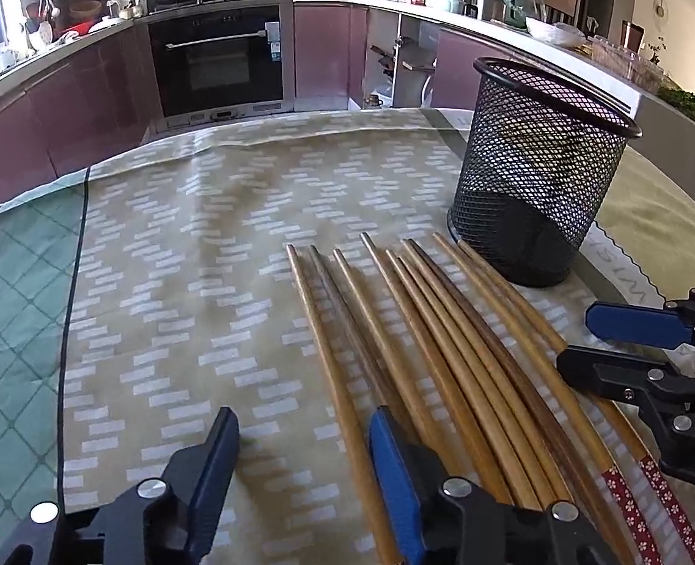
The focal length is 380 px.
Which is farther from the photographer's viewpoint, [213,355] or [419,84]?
[419,84]

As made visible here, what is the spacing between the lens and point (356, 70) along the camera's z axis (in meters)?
1.997

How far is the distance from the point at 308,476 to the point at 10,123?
948 mm

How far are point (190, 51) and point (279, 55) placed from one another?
20.44 inches

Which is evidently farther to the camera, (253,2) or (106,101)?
(253,2)

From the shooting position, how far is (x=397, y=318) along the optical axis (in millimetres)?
159

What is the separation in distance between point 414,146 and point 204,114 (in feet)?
7.210

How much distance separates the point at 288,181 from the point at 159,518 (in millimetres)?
205

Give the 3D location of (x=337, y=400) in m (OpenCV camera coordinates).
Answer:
(-0.003, 0.041, 0.128)

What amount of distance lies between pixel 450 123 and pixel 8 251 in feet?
1.158

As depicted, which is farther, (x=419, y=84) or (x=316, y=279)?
(x=419, y=84)

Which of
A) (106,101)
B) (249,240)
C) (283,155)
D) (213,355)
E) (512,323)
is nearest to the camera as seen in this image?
(213,355)

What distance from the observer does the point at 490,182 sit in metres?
0.168

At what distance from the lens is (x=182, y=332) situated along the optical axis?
0.470 ft

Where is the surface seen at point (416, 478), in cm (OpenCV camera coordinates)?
(1.7, 4.4, 7.7)

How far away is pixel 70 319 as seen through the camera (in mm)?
142

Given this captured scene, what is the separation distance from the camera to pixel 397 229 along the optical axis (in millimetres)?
203

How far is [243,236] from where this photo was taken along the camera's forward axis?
0.190 meters

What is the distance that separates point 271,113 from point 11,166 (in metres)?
1.822

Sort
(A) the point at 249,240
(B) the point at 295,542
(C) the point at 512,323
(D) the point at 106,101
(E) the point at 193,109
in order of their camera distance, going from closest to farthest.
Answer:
(B) the point at 295,542 → (C) the point at 512,323 → (A) the point at 249,240 → (D) the point at 106,101 → (E) the point at 193,109

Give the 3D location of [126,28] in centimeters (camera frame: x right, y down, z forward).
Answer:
(-108.9, -139.4, 138.9)

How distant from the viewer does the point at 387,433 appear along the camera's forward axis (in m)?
0.098

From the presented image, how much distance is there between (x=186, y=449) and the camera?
84 mm
